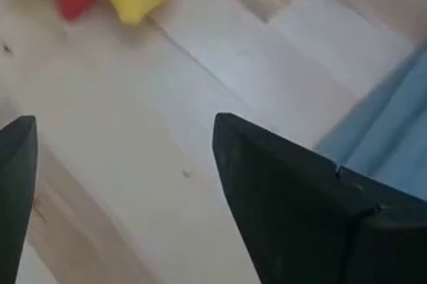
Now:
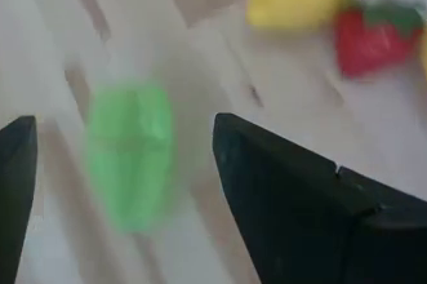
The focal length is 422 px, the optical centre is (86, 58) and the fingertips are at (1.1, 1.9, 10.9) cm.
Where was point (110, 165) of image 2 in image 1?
out of view
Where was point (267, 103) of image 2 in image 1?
[18, 54]
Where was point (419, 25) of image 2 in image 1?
out of view
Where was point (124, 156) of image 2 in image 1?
out of view
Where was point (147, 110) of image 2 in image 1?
out of view
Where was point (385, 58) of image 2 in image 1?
out of view
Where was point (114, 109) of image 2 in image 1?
out of view
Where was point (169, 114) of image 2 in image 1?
out of view
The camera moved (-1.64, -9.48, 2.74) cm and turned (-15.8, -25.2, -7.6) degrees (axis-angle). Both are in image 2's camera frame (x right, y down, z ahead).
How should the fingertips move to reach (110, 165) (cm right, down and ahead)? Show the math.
In image 1: out of view, so can't triangulate
Depth by eye ≈ 21.8 cm
Right of the camera = (x - centre x) · depth / focal length = (110 - 86) · 21.8 / 422 = 1.2 cm
Down from the camera = (y - centre y) · depth / focal length = (165 - 58) · 21.8 / 422 = 5.5 cm
Offset = (right, down, depth) - fingertips = (1.2, 5.5, 21.8) - (1.1, 1.9, 10.9) = (0.1, 3.6, 10.9) cm
Would the fingertips close on that exact spot? no
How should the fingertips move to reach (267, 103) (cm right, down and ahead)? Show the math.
In image 1: (18, 54)
Lens distortion: small
Corrected for the turn = (18, 54) rotated by (15.8, 25.2, 7.6) degrees = (219, -66)
Shift in y = -66 - 103 = -169 px
Pixels from centre = -66 - 58 = -124 px
Depth = (focal length · move down - pixels from centre · move ahead) / shift = (422 · (-9.48) - (-124) · 2.74) / (-169) = (-4000.56 - (-339.76)) / (-169) = -3660.8 / (-169) = 21.7 cm
Right of the camera = (x - centre x) · depth / focal length = (267 - 86) · 21.7 / 422 = 9.3 cm
Down from the camera = (y - centre y) · depth / focal length = (103 - 58) · 21.7 / 422 = 2.3 cm
Offset = (right, down, depth) - fingertips = (9.3, 2.3, 21.7) - (1.1, 1.9, 10.9) = (8.2, 0.4, 10.8) cm
Would the fingertips close on that exact spot? no
